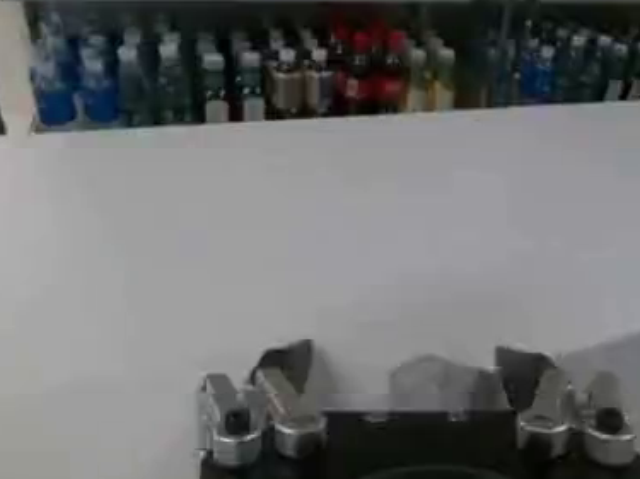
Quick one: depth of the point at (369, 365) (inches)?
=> 9.3
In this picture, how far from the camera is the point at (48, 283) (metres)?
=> 0.272
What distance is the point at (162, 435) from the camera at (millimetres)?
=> 210
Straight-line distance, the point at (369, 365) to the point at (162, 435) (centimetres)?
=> 8.3
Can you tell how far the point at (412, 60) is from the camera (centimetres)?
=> 119.4
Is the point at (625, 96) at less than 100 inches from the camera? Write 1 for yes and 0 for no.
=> 1
